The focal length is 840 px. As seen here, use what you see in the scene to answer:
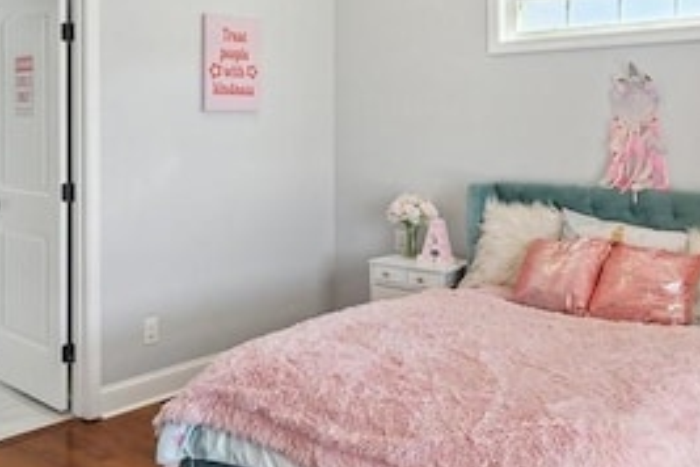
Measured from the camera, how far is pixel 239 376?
2.74 meters

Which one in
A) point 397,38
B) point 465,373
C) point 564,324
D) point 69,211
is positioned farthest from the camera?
point 397,38

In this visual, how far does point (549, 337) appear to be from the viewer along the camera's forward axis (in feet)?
10.3

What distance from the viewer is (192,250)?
4.45 metres

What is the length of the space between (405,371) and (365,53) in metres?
2.85

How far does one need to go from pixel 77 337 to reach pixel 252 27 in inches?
76.5

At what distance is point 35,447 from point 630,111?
3.17 m

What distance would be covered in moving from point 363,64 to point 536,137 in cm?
125

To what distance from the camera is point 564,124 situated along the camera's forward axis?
4.26m

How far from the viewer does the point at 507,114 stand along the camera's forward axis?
4.48 meters

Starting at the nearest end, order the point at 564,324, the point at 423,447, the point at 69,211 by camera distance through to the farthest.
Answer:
the point at 423,447 < the point at 564,324 < the point at 69,211

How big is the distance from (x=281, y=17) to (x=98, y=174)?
158 cm

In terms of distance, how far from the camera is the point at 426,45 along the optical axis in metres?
4.79

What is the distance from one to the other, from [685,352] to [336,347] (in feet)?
3.86

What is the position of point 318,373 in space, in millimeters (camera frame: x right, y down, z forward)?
(-106, 444, 2663)

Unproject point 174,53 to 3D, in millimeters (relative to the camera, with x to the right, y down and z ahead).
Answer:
(-918, -932, 4259)

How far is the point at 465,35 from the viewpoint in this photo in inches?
182

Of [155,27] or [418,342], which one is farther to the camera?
[155,27]

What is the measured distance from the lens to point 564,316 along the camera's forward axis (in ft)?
11.6

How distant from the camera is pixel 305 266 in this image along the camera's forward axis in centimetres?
515

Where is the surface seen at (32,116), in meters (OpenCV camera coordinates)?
(-1.62, -0.60, 4.15)

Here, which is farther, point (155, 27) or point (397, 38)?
point (397, 38)

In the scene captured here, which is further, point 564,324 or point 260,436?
point 564,324
